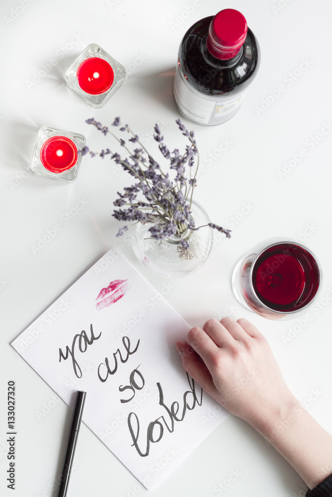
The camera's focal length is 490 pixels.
check: width of the square glass candle holder at (95, 76) < 4.3 in?
=> yes
Camera distance of the wine glass? Use inches.
=> 19 in, roughly.
I'd like to know the width of the white paper note. Use inches.
=> Best guess: 6 in.
Not the pixel distance, the real one: how far is the white paper note at (123, 368) from the wine bottle at (215, 68)? Use inches.
=> 12 in
The wine glass less wide than 7.3 in?
=> yes
